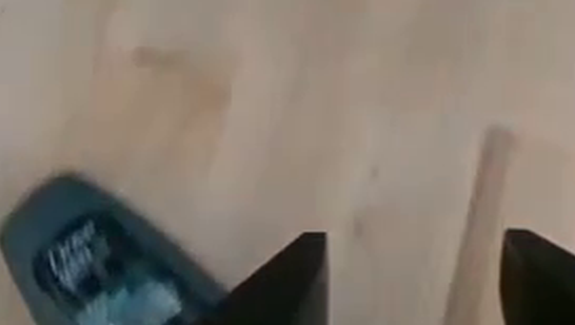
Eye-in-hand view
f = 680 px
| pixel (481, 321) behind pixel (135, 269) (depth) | 34 millimeters |
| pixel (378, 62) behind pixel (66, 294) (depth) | 45 millimeters |
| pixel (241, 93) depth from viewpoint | 230 millimeters |
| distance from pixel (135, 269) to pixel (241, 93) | 70 millimeters |
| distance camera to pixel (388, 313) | 222 millimeters |
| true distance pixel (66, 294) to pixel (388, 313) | 98 millimeters |
